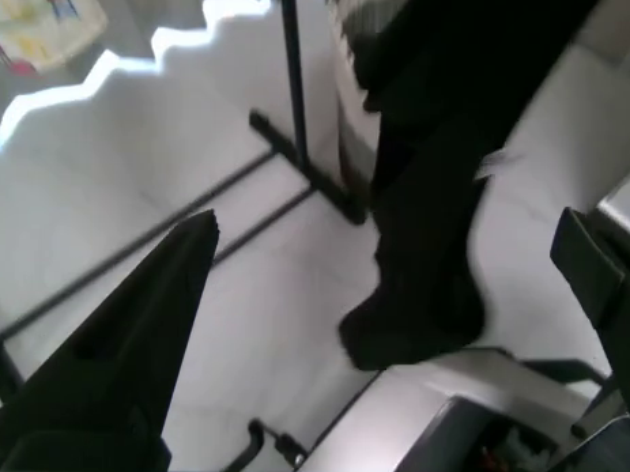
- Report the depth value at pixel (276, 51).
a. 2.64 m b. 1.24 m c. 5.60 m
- b. 1.24 m
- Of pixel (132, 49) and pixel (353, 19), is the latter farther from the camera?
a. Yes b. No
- b. No
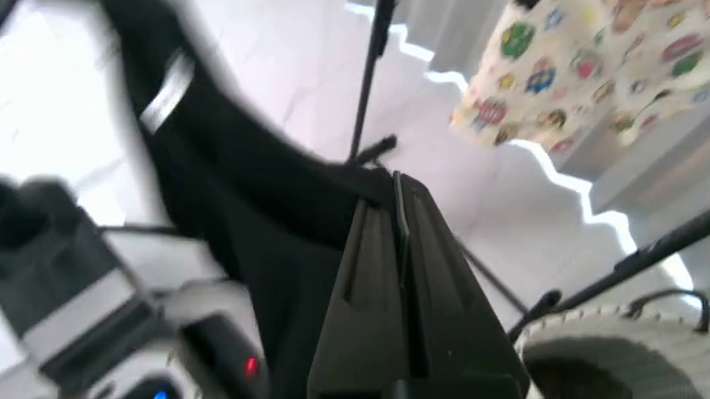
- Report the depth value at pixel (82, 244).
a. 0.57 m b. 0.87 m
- a. 0.57 m
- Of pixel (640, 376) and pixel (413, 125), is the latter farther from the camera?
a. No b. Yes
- b. Yes
